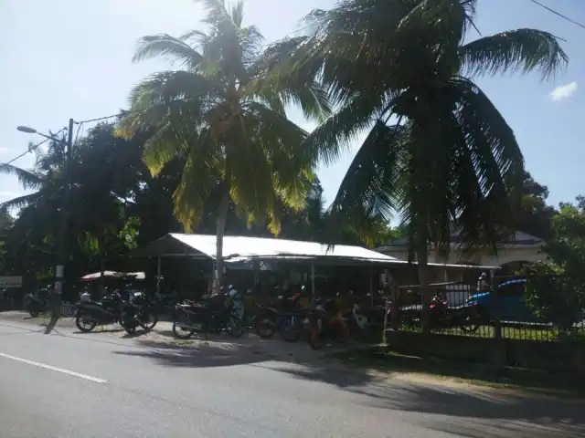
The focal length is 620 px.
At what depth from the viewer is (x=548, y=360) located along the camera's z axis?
436 inches

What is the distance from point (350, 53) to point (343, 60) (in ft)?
1.42

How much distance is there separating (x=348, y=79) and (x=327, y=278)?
14464 millimetres

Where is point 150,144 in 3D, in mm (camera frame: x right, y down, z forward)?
(-4389, -2300, 19156)

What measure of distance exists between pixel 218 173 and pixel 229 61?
361 centimetres

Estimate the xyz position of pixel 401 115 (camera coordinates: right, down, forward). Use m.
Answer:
(2.51, -2.38, 14.23)

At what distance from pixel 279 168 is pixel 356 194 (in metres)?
5.92

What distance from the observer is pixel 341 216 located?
44.5 feet

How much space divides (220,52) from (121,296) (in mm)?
9355

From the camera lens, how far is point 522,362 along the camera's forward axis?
37.7ft

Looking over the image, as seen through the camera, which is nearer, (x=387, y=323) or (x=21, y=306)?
(x=387, y=323)

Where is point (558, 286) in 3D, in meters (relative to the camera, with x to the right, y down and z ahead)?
(4.62, 1.16, 10.76)

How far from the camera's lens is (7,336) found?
684 inches

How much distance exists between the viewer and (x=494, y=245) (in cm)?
1366

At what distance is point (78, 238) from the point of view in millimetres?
31328

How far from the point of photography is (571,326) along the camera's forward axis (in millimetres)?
10844

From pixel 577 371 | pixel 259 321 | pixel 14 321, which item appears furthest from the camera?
pixel 14 321

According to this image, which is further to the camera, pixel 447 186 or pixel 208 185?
pixel 208 185

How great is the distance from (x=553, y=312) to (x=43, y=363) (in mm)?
9311

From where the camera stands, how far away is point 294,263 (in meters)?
22.3

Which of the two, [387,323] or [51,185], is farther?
[51,185]

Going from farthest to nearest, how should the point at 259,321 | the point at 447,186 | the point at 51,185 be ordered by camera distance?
the point at 51,185, the point at 259,321, the point at 447,186

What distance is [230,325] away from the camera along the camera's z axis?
1755 centimetres
